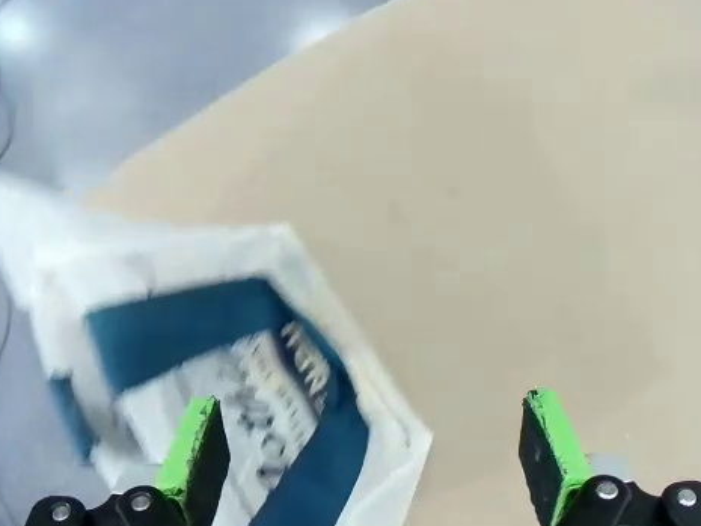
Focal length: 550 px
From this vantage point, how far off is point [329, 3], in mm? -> 1372 mm or so.
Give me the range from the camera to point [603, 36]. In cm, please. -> It's 47.5 cm away.
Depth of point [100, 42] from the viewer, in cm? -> The camera is 141.4 cm from point [100, 42].
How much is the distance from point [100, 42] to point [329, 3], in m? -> It's about 0.685 m.
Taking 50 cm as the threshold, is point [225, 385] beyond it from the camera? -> no
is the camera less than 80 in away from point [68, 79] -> yes
